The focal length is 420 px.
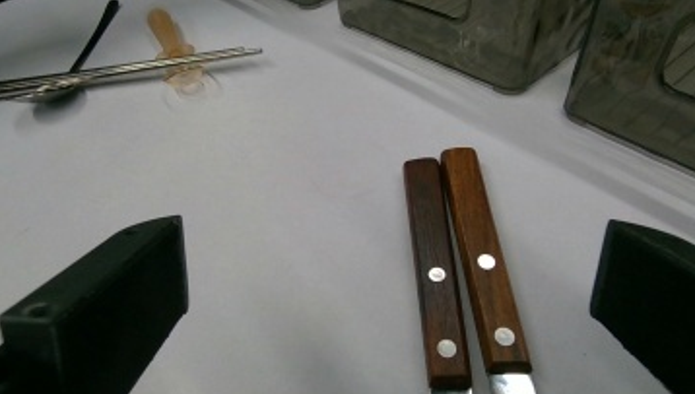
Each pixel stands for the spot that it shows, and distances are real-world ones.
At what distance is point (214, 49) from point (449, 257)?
0.243m

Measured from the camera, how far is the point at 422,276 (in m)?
0.147

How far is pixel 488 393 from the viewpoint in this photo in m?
0.126

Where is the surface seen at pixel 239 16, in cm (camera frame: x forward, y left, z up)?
(33.7, 8.6, 14.5)

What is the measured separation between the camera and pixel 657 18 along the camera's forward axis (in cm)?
15.2

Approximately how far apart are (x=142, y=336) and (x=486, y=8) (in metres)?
0.201

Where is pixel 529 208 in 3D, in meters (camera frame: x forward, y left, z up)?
(0.172, -0.074, -0.005)

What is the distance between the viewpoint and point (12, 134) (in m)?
0.267

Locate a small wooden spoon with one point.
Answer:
(171,47)

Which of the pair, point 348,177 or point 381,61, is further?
point 381,61

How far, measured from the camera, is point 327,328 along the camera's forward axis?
14.9cm

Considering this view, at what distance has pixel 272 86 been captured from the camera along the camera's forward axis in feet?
0.853

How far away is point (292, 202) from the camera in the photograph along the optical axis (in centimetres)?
19.2

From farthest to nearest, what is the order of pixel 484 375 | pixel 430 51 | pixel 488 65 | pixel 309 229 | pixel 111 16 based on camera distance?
1. pixel 111 16
2. pixel 430 51
3. pixel 488 65
4. pixel 309 229
5. pixel 484 375

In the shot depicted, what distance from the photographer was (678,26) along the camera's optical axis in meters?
0.148

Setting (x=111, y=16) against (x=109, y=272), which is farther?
(x=111, y=16)

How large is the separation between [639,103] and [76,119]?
1.012 ft

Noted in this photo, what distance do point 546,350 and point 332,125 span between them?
0.478 ft
